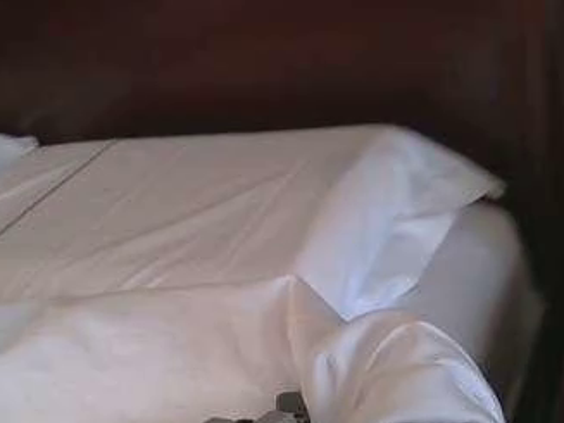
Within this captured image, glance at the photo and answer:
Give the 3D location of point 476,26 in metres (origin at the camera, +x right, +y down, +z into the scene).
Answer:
(0.224, -0.212, 0.786)

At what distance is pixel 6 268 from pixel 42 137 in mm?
574

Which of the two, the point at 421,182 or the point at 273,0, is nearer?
the point at 421,182

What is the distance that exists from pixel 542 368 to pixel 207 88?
60.7 centimetres

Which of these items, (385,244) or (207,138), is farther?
(207,138)

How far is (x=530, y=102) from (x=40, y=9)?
30.26 inches

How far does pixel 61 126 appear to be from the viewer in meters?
1.230

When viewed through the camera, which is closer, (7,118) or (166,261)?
(166,261)

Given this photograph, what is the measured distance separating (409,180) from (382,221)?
0.091 meters

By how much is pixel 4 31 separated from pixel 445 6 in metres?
0.763

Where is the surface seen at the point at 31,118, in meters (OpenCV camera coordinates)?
(-0.459, -0.170, 1.255)

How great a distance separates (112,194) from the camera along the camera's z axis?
83.0cm

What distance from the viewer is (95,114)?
1170 mm

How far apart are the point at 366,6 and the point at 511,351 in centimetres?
44.4

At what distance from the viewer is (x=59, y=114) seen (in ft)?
3.986

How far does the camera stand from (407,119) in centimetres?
89.1

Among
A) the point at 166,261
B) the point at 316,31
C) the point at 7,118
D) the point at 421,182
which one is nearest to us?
the point at 166,261

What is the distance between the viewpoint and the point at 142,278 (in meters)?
0.647

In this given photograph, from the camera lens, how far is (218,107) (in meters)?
1.035

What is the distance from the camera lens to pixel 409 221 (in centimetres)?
72.4

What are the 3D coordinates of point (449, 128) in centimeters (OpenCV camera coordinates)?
(21.4, -10.5, 87.0)

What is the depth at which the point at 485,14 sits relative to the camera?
0.772m

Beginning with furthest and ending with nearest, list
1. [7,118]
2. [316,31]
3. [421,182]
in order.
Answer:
[7,118] > [316,31] > [421,182]
